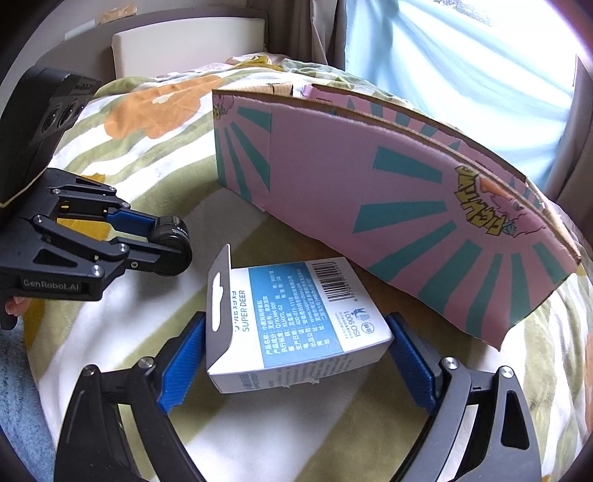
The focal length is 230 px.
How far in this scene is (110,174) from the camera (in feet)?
0.81

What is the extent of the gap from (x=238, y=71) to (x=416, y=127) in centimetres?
48.1

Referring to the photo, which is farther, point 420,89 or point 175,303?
point 420,89

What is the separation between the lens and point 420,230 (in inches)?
4.81

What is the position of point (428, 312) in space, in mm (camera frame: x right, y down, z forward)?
(100, 45, 148)

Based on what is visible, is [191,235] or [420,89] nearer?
[191,235]

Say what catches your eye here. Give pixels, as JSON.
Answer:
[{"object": "cream headboard", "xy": [185, 40]}, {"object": "bright window", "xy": [463, 55]}]

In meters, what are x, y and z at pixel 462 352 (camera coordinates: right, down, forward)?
(0.125, 0.075, 0.126)

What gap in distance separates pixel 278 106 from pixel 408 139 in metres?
0.09

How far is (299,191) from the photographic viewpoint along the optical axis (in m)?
0.16

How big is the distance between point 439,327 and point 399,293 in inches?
1.69

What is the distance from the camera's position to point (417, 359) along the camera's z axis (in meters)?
0.07

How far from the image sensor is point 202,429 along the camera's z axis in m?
0.10

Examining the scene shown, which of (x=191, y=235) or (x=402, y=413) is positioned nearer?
(x=402, y=413)

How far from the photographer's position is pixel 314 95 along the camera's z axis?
265 mm

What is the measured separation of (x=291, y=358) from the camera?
0.09 metres

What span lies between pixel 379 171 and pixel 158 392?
0.486ft

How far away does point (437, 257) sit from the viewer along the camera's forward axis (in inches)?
4.84
